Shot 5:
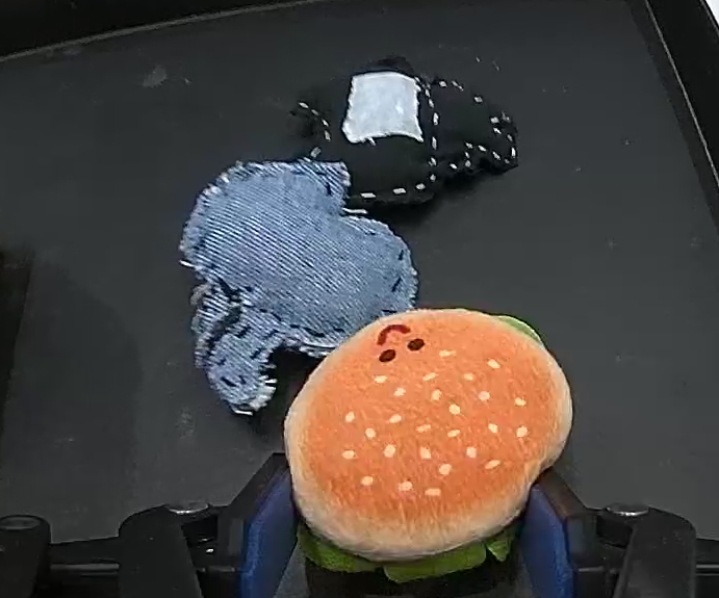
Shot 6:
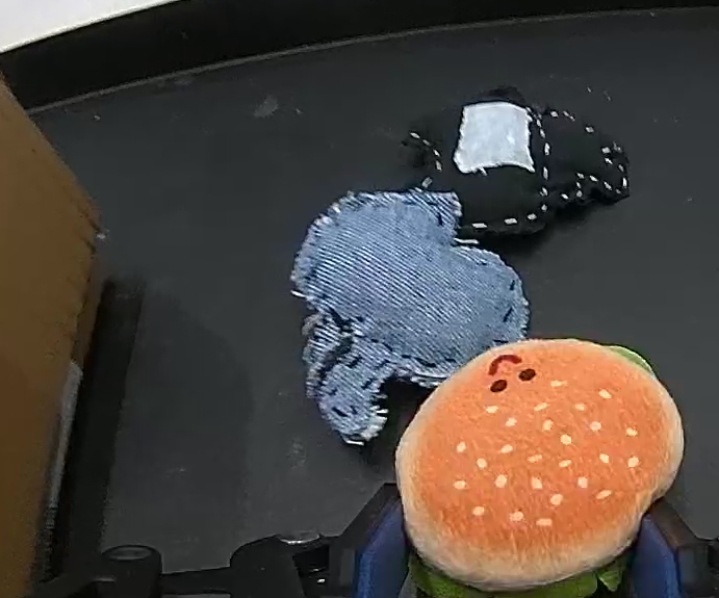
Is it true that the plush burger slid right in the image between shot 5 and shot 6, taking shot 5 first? yes
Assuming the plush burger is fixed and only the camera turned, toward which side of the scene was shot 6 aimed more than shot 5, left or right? left
